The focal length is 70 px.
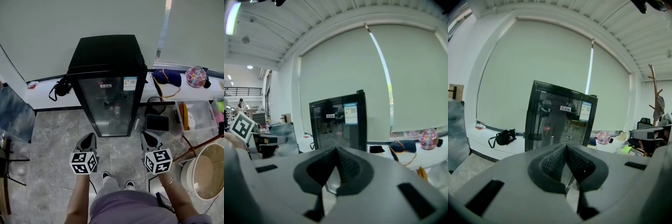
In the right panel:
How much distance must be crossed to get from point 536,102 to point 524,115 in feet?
2.244

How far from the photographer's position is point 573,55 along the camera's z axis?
35.27 inches

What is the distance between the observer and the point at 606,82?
112.4cm

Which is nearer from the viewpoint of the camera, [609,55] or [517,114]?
[517,114]

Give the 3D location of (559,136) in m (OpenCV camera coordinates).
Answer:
(-0.003, 0.131, 0.349)

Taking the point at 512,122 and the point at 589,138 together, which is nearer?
the point at 589,138

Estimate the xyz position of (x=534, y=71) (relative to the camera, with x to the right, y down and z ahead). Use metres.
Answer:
(-0.366, -0.556, 0.807)

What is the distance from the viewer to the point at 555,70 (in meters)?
0.874

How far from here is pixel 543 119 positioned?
1.049ft

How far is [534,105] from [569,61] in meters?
1.014

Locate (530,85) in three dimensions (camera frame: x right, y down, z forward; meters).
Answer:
(-0.401, -0.359, 0.827)

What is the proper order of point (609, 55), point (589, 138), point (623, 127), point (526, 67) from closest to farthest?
point (589, 138), point (526, 67), point (609, 55), point (623, 127)

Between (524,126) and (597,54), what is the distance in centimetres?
193.4

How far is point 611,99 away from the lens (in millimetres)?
1217

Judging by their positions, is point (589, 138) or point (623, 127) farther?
point (623, 127)

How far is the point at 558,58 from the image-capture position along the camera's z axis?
85.2 cm

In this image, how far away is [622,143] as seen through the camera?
3.958 feet

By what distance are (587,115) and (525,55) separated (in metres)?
1.139

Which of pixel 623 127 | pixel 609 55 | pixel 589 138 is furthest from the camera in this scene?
pixel 623 127

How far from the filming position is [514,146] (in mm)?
688

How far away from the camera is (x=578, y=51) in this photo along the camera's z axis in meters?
0.901

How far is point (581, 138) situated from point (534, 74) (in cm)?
94.2

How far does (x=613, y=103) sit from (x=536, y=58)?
5.724 ft
